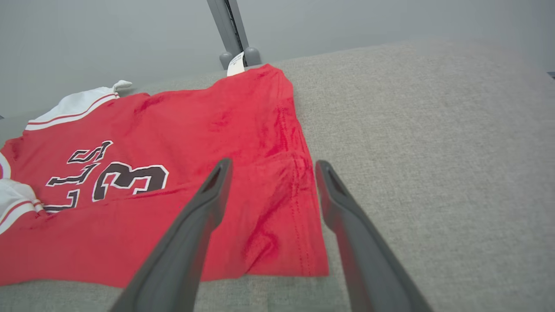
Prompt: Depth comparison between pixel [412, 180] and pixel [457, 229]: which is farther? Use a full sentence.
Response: Between pixel [457, 229] and pixel [412, 180], the one that lies farther from the camera is pixel [412, 180].

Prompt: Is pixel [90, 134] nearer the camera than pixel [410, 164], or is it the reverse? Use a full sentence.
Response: Comparing how far pixel [90, 134] and pixel [410, 164] are from the camera, the nearer is pixel [410, 164].

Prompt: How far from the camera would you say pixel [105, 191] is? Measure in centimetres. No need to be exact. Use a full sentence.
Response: Pixel [105, 191] sits 20cm from the camera.

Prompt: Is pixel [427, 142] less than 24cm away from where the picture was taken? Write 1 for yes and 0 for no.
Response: 1

